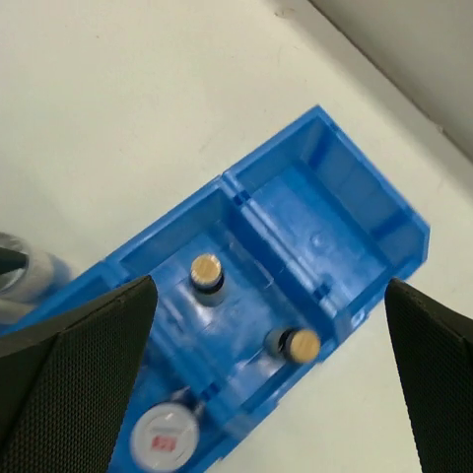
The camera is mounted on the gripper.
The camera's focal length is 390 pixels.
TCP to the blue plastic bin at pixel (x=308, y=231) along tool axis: 10.8 inches
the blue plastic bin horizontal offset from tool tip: 1.4 inches to the right
